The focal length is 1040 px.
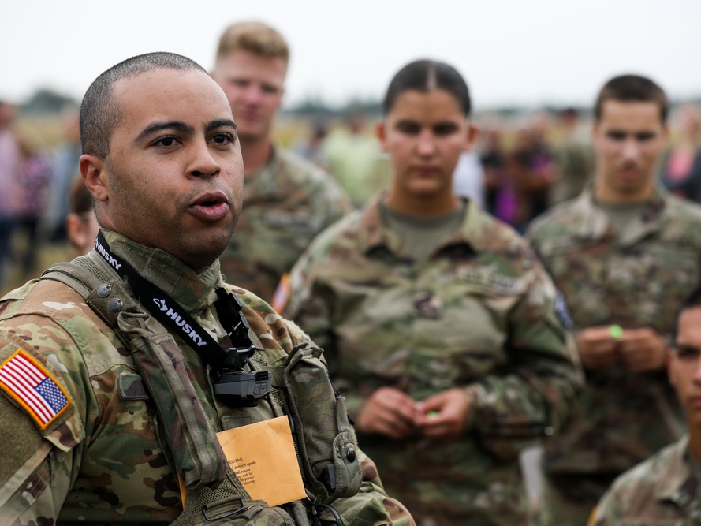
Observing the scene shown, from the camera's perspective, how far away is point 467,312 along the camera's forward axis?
423cm

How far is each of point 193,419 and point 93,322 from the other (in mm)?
285

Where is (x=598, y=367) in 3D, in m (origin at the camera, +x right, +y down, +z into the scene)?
(1.26, 0.53, 5.27)

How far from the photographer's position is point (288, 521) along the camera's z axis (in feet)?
7.07

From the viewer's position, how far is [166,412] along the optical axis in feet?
6.73

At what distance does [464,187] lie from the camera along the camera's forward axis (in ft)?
40.2

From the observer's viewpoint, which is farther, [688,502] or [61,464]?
[688,502]

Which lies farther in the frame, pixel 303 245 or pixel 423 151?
pixel 303 245

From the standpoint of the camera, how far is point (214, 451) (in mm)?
2072

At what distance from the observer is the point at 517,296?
13.9 ft

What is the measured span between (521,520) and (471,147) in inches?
66.7

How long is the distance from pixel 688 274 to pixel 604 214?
543 mm

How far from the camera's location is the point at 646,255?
5.43 meters

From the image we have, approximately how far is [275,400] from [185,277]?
1.18 ft

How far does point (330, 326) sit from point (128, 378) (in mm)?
2300

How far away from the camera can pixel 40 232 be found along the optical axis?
553 inches

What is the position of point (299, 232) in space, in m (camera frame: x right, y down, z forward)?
(-0.26, -0.16, 5.36)

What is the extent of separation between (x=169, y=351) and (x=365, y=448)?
2334 mm

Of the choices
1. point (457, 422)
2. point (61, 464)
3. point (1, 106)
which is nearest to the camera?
point (61, 464)

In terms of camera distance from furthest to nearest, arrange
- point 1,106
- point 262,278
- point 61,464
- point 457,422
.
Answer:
point 1,106
point 262,278
point 457,422
point 61,464

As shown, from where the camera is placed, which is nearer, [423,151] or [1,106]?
[423,151]

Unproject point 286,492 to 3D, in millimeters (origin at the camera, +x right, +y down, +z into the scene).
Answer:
(-139, 499, 2265)

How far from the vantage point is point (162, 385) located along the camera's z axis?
2062 mm
